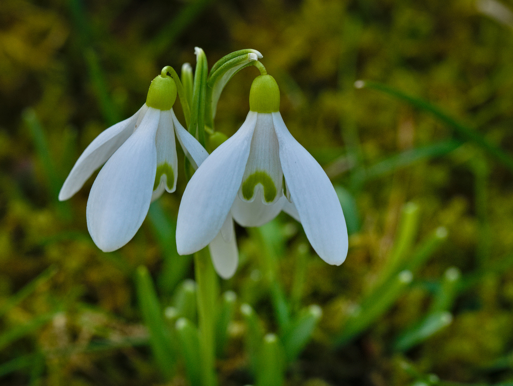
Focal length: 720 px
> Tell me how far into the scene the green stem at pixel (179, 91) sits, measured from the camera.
Around 5 inches
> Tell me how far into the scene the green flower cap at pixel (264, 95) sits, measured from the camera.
Around 4 inches
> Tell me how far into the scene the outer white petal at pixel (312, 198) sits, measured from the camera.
Around 4 inches
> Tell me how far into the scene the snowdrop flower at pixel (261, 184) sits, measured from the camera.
Around 4 inches
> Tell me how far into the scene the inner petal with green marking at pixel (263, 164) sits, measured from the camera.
Around 4 inches
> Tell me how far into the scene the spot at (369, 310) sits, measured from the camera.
Around 7 inches
